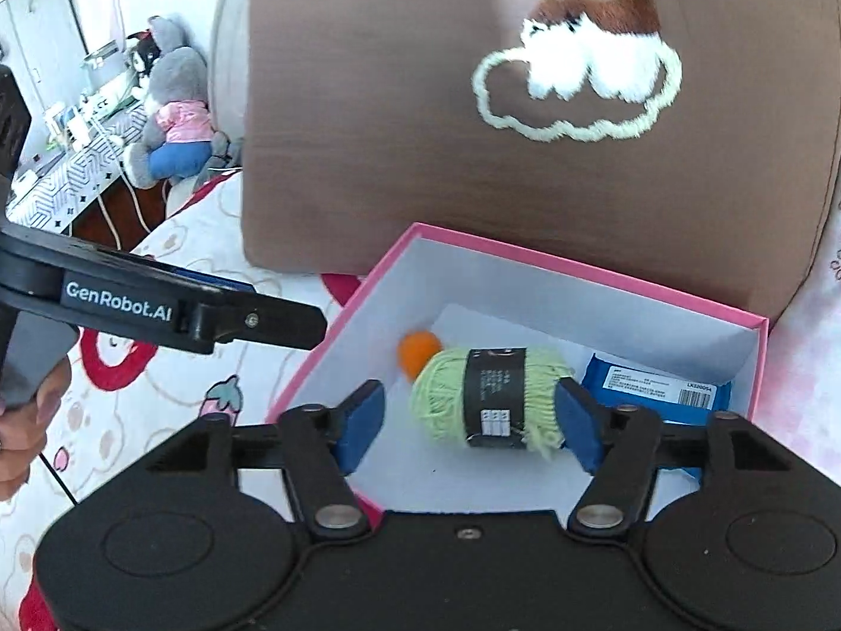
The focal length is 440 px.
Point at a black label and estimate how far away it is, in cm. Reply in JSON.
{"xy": [490, 397], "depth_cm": 29.4}
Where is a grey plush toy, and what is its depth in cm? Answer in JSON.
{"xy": [173, 109], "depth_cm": 82.5}
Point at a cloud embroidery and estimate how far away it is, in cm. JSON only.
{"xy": [532, 85], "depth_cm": 28.0}
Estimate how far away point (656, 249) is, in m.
0.286
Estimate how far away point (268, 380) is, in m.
0.428
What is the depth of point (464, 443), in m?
0.306
